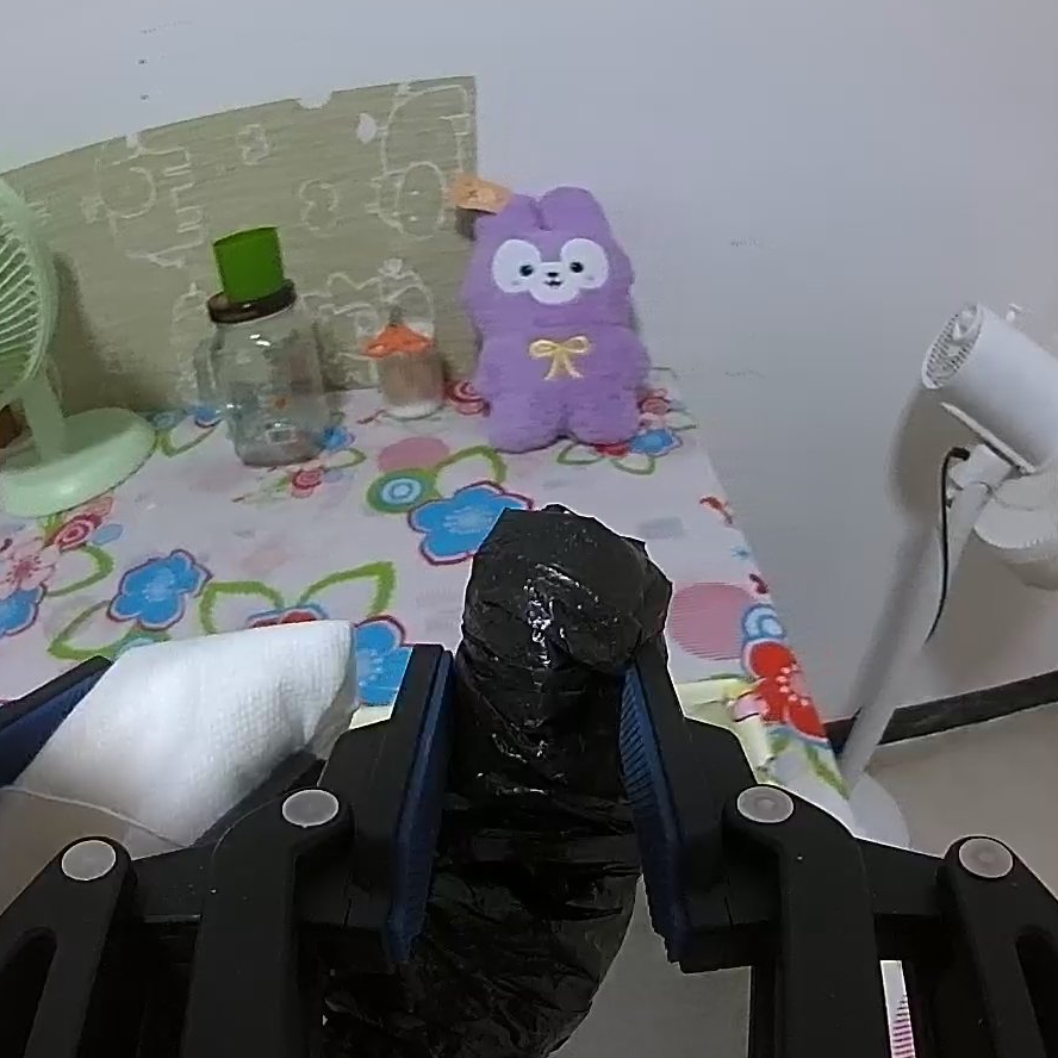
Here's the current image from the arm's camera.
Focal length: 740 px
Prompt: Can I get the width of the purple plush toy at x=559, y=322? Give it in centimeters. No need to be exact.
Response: 13 cm

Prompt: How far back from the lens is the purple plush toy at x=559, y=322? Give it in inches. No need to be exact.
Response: 21 in

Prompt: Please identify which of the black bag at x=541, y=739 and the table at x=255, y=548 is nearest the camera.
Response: the black bag

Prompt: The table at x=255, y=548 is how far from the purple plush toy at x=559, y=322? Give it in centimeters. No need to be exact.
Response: 27 cm

